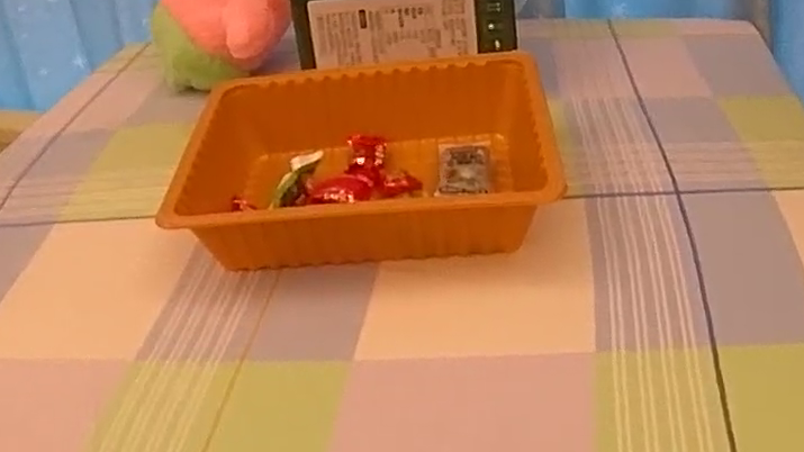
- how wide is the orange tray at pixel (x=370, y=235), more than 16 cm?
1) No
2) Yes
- 2
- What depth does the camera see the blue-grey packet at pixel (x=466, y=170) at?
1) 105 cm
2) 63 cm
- 2
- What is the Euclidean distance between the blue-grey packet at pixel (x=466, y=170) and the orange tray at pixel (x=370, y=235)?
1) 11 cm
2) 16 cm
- 1
